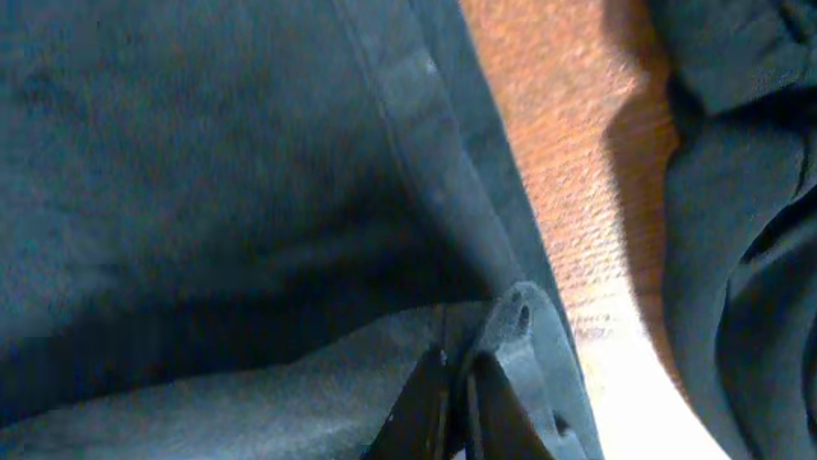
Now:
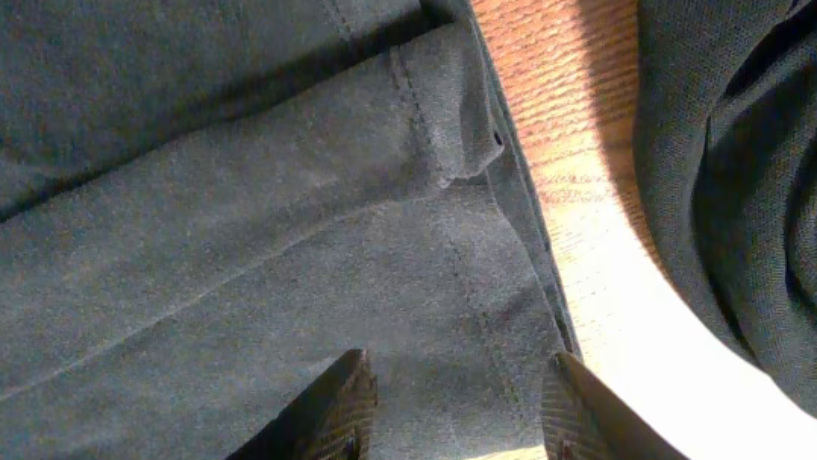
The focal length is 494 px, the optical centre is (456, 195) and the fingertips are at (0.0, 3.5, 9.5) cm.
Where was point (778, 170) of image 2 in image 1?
[792, 328]
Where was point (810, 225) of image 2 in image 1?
out of view
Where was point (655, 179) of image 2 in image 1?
[682, 328]
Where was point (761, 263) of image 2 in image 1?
[784, 409]
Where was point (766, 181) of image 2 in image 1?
[782, 337]
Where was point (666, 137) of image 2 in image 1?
[691, 295]
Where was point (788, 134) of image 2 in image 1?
[800, 298]
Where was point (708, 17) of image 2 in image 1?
[725, 201]
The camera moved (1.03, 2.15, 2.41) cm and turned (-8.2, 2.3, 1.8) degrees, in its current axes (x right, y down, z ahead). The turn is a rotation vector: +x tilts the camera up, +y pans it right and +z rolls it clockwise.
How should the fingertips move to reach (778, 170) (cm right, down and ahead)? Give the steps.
Same point in image 1: (792, 328)
Lens distortion: small
With the camera's turn undone = (792, 328) rotated by (8.2, -2.3, -1.8) degrees = (758, 242)
Disparity in y = 242 - 170 = 72 px
Pixels from centre = 242 - 195 = 47 px
Depth = (focal length * move down - pixels from centre * move ahead) / disparity = (494 * 2.15 - 47 * 2.41) / 72 = (1062.1 - 113.27) / 72 = 948.83 / 72 = 13.2 cm
Right of the camera = (x - centre x) * depth / focal length = (778 - 456) * 13.2 / 494 = 8.6 cm
Down from the camera = (y - centre y) * depth / focal length = (170 - 195) * 13.2 / 494 = -0.7 cm
Offset = (right, down, depth) - fingertips = (8.6, -0.7, 13.2) - (0.0, 3.5, 9.5) = (8.6, -4.2, 3.7) cm
Between the fingers? no
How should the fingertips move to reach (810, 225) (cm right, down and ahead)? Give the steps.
Same point in image 1: out of view, so can't triangulate
Depth: about 13.0 cm
Right of the camera = (x - centre x) * depth / focal length = (810 - 456) * 13.0 / 494 = 9.3 cm
Down from the camera = (y - centre y) * depth / focal length = (225 - 195) * 13.0 / 494 = 0.8 cm
Offset = (right, down, depth) - fingertips = (9.3, 0.8, 13.0) - (0.0, 3.5, 9.5) = (9.3, -2.7, 3.5) cm
Between the fingers? no
